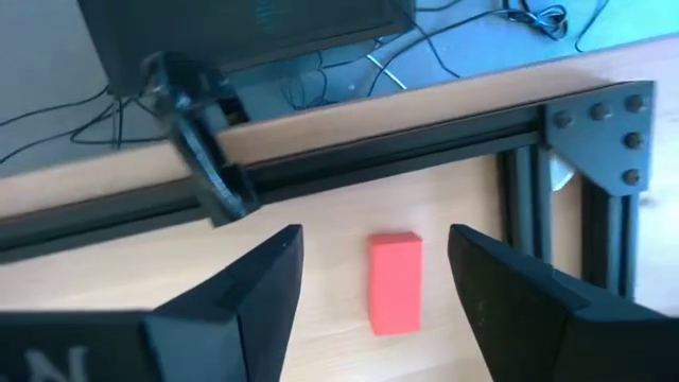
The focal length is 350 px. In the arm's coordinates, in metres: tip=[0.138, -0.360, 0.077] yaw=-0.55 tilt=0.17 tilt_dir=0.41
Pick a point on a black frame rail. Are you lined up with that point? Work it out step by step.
Black frame rail: at (350, 159)
Where the gripper would land: (341, 191)
Offset right in the picture ≈ 0.003 m
Offset up in the picture ≈ 0.020 m
Picture right, in the arm's axes = (cos(yaw), sin(yaw)) = (cos(-0.55), sin(-0.55)) = (0.853, -0.523)
Picture up, in the arm's axes = (-sin(yaw), cos(yaw)) = (0.523, 0.853)
Move = offset right × picture right + offset up × picture up = 0.003 × (0.853, -0.523) + 0.020 × (0.523, 0.853) = (0.013, 0.015) m
New position = tip + move = (0.138, -0.360) + (0.013, 0.015) = (0.151, -0.345) m
Length of the move = √(0.013² + 0.015²) = 0.01985 m
Lined up (within 0.02 m)? 0.01985 < 0.02, so yes
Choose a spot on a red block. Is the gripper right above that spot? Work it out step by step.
Red block: at (393, 282)
Where the gripper would land: (341, 191)
Offset right in the picture ≈ 0.029 m
Offset up in the picture ≈ -0.050 m
Picture right, in the arm's axes = (cos(yaw), sin(yaw)) = (cos(-0.55), sin(-0.55)) = (0.853, -0.523)
Picture up, in the arm's axes = (-sin(yaw), cos(yaw)) = (0.523, 0.853)
Move = offset right × picture right + offset up × picture up = 0.029 × (0.853, -0.523) + (-0.050) × (0.523, 0.853) = (-0.001, -0.058) m
New position = tip + move = (0.138, -0.360) + (-0.001, -0.058) = (0.137, -0.418) m
Length of the move = √((-0.001)² + (-0.058)²) = 0.058 m
Lined up (within 0.02 m)? 0.058 ≥ 0.02, so no
